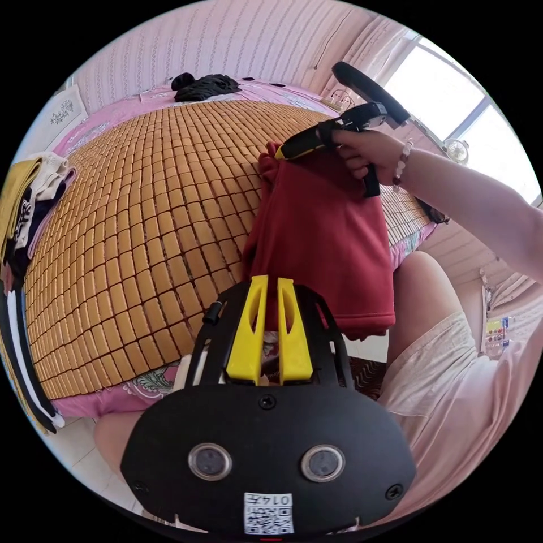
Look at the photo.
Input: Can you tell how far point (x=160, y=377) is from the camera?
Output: approximately 13.7 centimeters
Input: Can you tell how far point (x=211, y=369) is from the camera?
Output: approximately 6.0 centimeters
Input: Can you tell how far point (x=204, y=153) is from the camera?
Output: approximately 24.9 centimeters
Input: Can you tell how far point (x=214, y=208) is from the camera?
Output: approximately 21.3 centimeters
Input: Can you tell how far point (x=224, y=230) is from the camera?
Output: approximately 20.9 centimeters
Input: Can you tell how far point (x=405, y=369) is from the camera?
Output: approximately 17.9 centimeters
